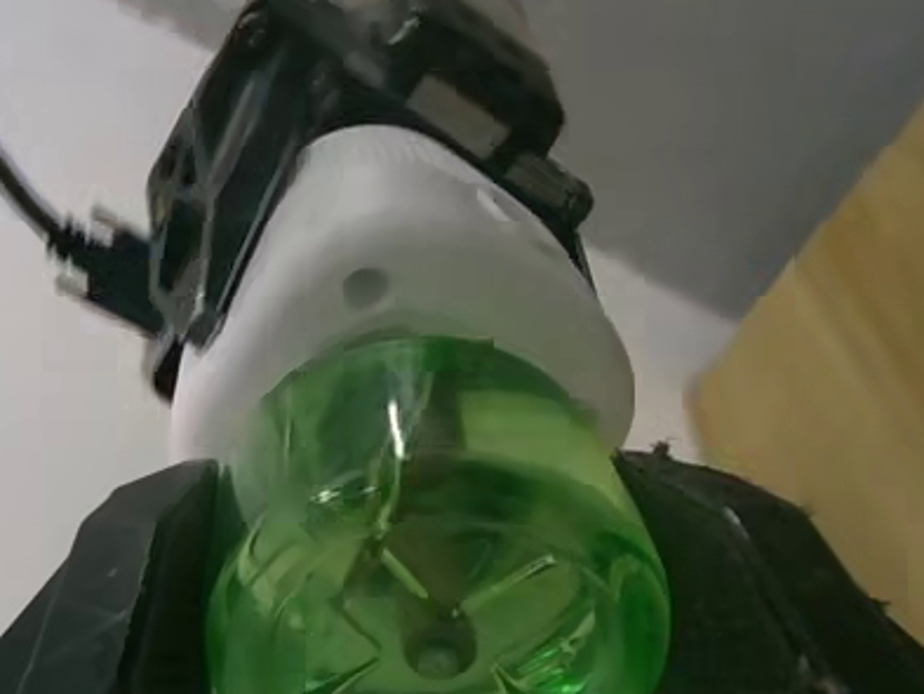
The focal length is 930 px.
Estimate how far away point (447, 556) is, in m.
0.076
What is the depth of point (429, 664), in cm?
8.1
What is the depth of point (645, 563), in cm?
7.7
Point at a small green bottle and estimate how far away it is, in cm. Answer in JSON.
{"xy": [440, 603], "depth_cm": 7.8}
